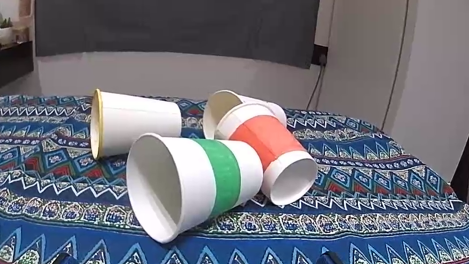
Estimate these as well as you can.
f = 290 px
Input: The small white cup @ (198, 167) length, in inches?
Output: 4.0 inches
Input: 5 inches of clearance, enough for the small white cup @ (198, 167)? Reply YES or NO.
Output: YES
Input: what's the real distance the plain white cup @ (222, 101) to the orange-banded cup @ (290, 169)
In inches, please.
Output: 5.1 inches
